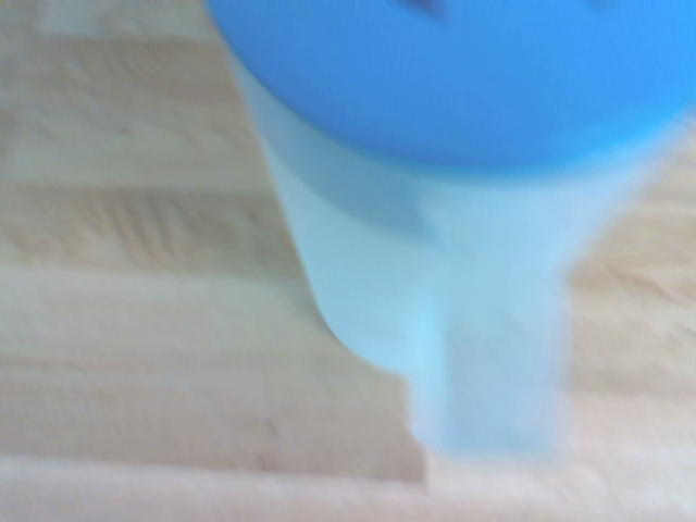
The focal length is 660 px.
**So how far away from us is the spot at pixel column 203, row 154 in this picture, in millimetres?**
about 374 mm

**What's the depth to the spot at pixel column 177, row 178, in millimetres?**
about 370 mm

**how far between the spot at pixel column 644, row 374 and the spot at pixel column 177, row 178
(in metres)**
about 0.267 m

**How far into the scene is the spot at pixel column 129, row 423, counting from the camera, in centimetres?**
about 32.8 cm

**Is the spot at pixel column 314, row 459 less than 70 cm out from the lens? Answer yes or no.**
yes

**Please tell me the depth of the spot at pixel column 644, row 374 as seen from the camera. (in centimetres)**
about 33.2 cm

